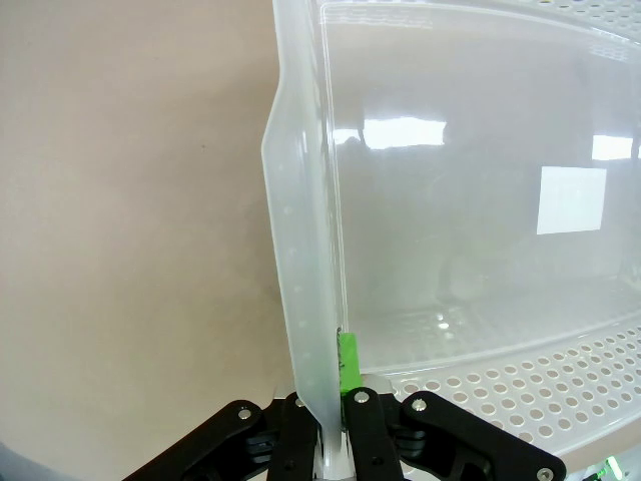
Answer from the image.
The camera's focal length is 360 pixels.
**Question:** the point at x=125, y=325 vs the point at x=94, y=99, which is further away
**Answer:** the point at x=125, y=325

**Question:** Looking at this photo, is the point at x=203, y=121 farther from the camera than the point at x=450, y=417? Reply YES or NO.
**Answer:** YES

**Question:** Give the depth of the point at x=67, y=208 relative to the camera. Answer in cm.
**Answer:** 17.7 cm

